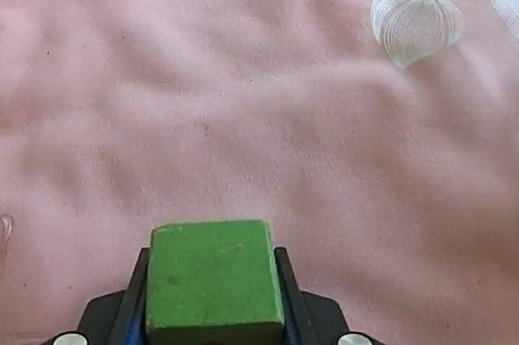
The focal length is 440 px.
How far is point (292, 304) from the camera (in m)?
0.09
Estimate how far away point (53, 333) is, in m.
0.12
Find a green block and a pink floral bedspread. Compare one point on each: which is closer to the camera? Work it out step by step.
Green block: pixel (213, 311), depth ~ 8.7 cm
Pink floral bedspread: pixel (325, 3), depth ~ 19.6 cm
Compare the depths: 8.7 < 19.6
Closer: green block
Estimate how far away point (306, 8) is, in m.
0.20
